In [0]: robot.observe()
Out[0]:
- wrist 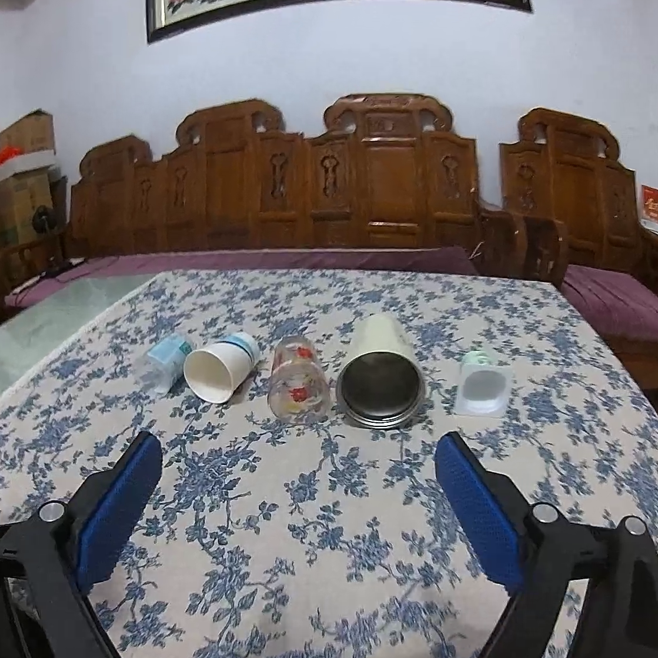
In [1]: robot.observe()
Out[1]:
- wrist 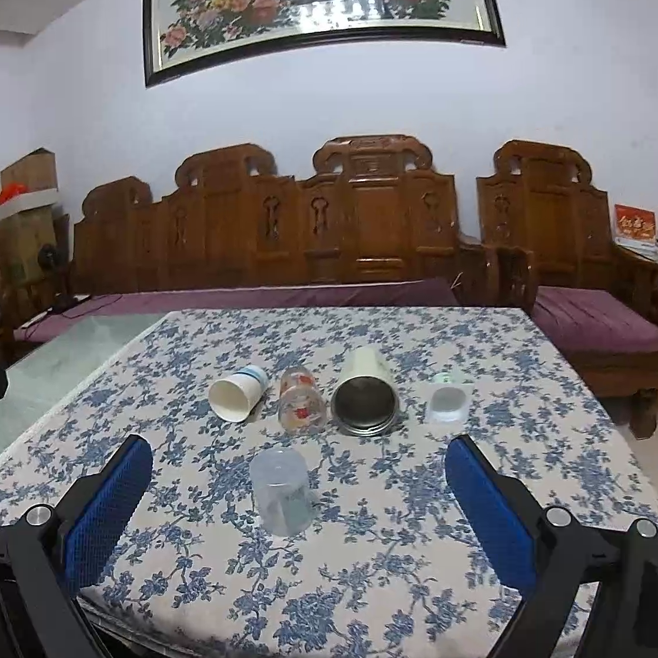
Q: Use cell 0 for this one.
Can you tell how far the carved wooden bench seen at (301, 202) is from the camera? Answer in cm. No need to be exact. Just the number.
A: 141
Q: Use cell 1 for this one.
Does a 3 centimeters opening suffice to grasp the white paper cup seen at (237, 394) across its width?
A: No
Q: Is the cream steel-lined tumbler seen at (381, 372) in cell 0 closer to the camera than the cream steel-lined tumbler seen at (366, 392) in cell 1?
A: Yes
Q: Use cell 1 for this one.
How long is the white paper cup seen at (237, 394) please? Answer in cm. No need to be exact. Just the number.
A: 10
